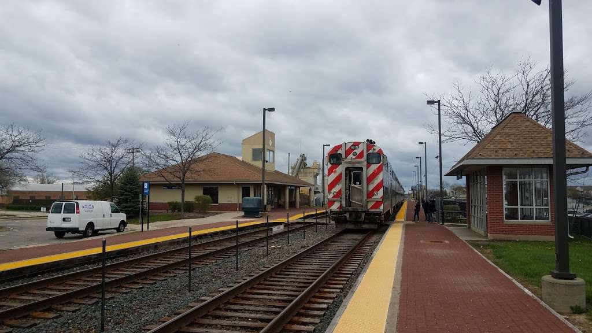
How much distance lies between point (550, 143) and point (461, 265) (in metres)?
7.60

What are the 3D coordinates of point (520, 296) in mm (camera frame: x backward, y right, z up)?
(-7031, 3840, -2229)

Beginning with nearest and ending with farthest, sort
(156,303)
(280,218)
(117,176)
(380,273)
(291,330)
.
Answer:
(291,330)
(156,303)
(380,273)
(280,218)
(117,176)

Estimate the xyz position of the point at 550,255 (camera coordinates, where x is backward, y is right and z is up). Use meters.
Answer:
(-10.99, 6.79, -2.37)

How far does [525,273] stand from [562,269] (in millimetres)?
2538

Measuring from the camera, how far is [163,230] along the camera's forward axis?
20.7 meters

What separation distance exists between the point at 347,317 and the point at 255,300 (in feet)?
6.80

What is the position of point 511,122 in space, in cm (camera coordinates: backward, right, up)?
(-1656, 870, 176)

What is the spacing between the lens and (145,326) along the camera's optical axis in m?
5.80

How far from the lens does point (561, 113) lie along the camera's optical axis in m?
6.58

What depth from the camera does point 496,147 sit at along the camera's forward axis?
49.6 feet

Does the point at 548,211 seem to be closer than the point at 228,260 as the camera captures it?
No

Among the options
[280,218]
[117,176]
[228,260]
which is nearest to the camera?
[228,260]

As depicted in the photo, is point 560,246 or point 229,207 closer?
point 560,246

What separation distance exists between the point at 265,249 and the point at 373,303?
7.64 m

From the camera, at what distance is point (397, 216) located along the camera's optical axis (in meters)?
32.6

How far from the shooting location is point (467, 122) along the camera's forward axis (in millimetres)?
30547

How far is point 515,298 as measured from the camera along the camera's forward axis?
22.7 feet

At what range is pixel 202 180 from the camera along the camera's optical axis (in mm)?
38125

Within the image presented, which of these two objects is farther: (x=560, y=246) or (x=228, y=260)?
(x=228, y=260)

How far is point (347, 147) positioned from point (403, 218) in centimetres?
1371

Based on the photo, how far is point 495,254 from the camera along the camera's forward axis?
11.8 meters

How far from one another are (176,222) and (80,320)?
20.3 meters
